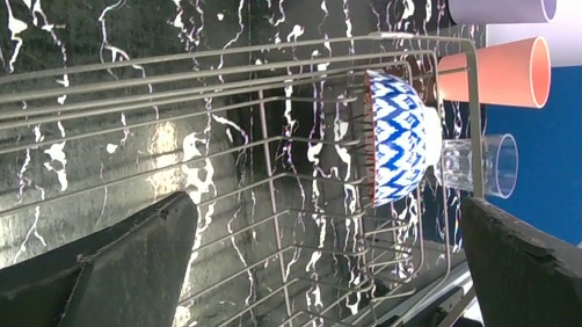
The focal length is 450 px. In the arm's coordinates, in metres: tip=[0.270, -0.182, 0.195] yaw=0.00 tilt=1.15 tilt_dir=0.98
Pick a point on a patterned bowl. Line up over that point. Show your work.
Patterned bowl: at (399, 150)
Going straight down, the gripper lands at: (85, 172)
Gap right in the picture ≈ 0.174 m
Gap up in the picture ≈ 0.015 m
Picture right, in the arm's axes = (cos(yaw), sin(yaw)) = (cos(0.00), sin(0.00)) = (1.000, 0.000)
Picture up, in the arm's axes = (-sin(yaw), cos(yaw)) = (0.000, 1.000)
Move = gap right · picture right + gap up · picture up = 0.174 · (1.000, 0.000) + 0.015 · (0.000, 1.000) = (0.174, 0.015) m
Target = tip + move = (0.270, -0.182) + (0.174, 0.015) = (0.444, -0.167) m
Length of the move = √(0.174² + 0.015²) = 0.175 m
Lined up already (within 0.02 m)? 0.175 ≥ 0.02, so no
